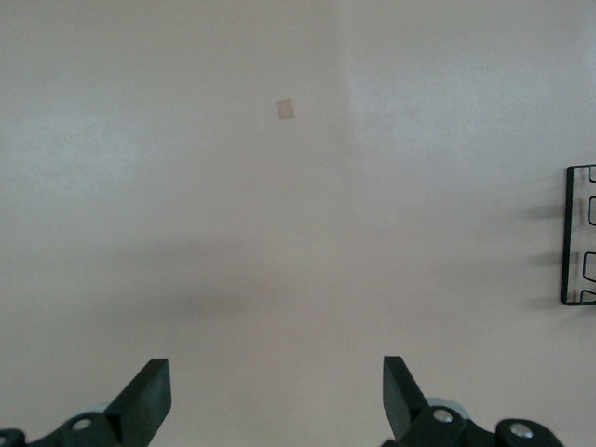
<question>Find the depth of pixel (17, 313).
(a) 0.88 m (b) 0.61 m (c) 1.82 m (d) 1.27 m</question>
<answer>b</answer>
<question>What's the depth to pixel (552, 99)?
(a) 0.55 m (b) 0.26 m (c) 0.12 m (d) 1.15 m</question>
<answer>a</answer>
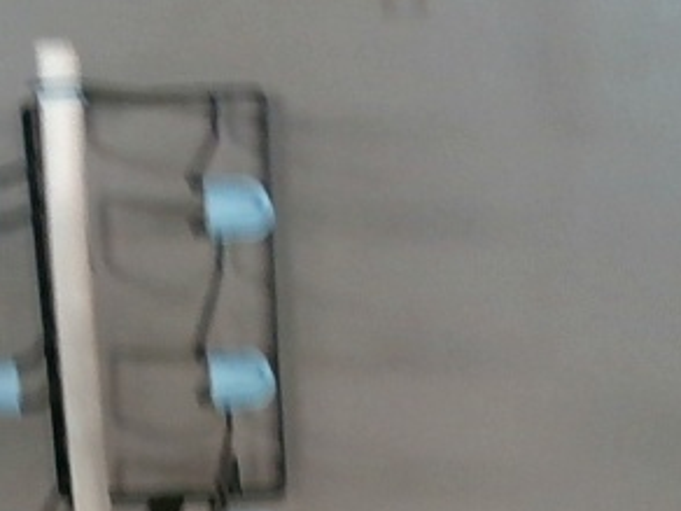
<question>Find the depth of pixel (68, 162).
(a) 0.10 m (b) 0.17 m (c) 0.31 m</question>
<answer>c</answer>
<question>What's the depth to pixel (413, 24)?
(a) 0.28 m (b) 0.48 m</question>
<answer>b</answer>
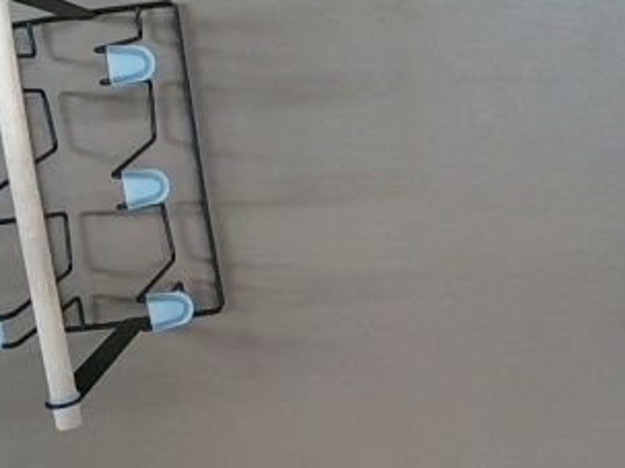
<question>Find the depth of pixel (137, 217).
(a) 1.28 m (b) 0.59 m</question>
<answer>b</answer>
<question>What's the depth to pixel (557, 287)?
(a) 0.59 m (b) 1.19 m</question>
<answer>a</answer>
